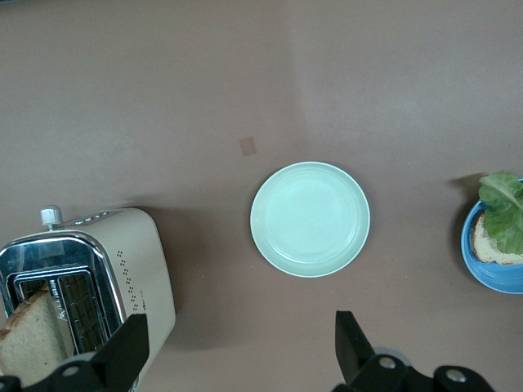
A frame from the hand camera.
Suppose a hand presses on the camera-view right side of the toaster and shoves it sideways; will the toaster go away from the gripper or toward the gripper?
[a] away from the gripper
[b] toward the gripper
a
Suppose the toaster gets flicked horizontally so it crosses the whole picture before leaving. Does it go right or left?
[a] left
[b] right
b
